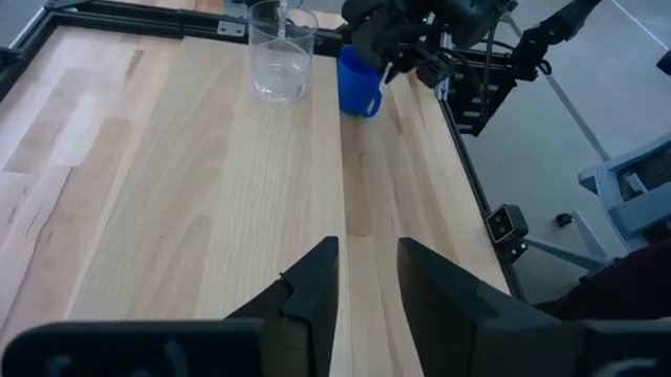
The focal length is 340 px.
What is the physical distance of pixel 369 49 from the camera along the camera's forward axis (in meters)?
0.442

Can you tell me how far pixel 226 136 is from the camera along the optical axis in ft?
1.131

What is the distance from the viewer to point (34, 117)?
1.619ft

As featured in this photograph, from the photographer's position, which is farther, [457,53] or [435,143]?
[457,53]

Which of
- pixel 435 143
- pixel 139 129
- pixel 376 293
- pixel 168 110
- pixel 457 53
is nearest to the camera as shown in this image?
pixel 168 110

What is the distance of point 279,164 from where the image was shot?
0.338m

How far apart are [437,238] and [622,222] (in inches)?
37.42

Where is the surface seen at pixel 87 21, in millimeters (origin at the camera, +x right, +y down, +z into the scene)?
(-471, -321, 632)

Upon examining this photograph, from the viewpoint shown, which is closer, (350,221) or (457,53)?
(350,221)

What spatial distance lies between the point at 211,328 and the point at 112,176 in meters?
0.519

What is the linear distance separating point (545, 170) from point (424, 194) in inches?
66.31

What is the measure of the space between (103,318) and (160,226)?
0.076 meters

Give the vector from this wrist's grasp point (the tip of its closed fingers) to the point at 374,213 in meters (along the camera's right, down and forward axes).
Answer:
(0.044, 0.012, 0.399)

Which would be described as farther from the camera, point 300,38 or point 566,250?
point 566,250

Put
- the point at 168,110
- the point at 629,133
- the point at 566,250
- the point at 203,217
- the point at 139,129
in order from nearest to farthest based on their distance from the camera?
the point at 203,217 < the point at 168,110 < the point at 139,129 < the point at 566,250 < the point at 629,133

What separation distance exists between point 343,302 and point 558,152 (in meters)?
2.194

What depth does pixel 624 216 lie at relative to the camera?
1076 mm

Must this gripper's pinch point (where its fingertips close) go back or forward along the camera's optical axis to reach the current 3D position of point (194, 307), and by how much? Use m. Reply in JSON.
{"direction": "forward", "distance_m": 0.136}

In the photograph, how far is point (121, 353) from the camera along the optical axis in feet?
0.118

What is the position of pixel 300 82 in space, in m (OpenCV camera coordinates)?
(-0.045, -0.130, 0.400)

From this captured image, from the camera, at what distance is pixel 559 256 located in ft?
4.742

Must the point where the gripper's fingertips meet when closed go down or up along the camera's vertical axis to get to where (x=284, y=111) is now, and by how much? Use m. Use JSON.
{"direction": "up", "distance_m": 0.111}

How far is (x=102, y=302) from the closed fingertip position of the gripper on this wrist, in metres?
0.223

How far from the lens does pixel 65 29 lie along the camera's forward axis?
0.622 meters

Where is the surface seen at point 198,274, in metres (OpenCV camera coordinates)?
(-0.107, 0.063, 0.260)

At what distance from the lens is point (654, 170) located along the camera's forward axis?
110.4 cm

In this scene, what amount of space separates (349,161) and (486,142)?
1606mm
